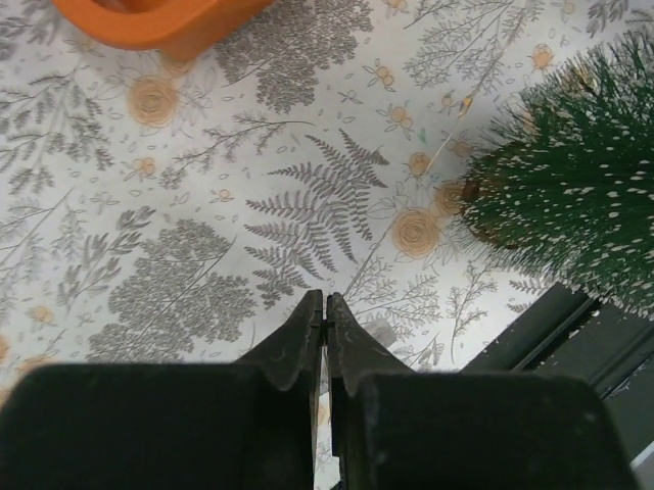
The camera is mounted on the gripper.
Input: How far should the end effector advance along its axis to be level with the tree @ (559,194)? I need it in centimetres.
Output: About 5.8 cm
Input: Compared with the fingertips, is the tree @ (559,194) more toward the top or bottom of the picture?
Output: Top
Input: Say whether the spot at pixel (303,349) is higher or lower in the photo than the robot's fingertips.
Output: Lower
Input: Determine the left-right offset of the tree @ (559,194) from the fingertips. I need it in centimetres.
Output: 11.0 cm right
